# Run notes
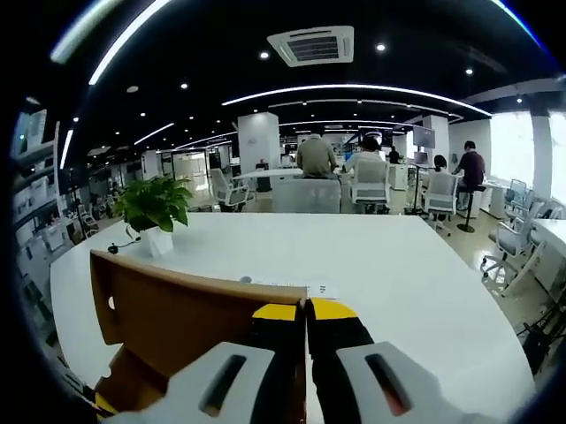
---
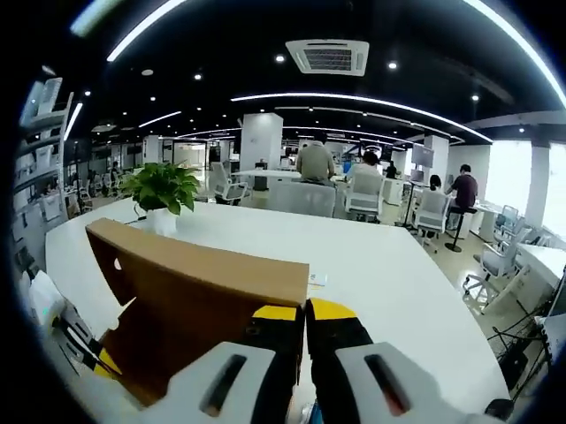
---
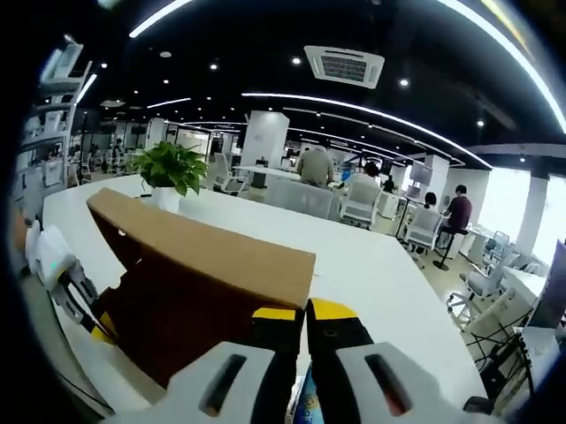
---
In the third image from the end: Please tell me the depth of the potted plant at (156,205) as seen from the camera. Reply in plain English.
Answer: It's 0.54 m away.
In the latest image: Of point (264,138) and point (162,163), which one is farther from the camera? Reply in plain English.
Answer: Point (264,138) sits farther back.
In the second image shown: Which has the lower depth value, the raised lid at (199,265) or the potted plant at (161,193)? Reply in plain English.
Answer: That's the raised lid.
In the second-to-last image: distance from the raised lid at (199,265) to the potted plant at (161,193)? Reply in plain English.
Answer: Roughly 0.67 m.
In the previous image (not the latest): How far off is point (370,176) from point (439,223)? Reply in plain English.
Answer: roughly 1.30 m
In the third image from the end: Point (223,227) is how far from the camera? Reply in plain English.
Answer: Its depth is about 0.89 m.
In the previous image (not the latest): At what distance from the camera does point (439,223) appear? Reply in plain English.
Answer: Looks like 2.17 m.
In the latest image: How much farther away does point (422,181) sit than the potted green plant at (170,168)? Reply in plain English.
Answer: Depth difference is 2.30 m.
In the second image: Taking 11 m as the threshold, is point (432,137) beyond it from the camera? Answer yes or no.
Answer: no
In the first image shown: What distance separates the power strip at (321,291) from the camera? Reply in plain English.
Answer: Roughly 0.43 m from the viewpoint.
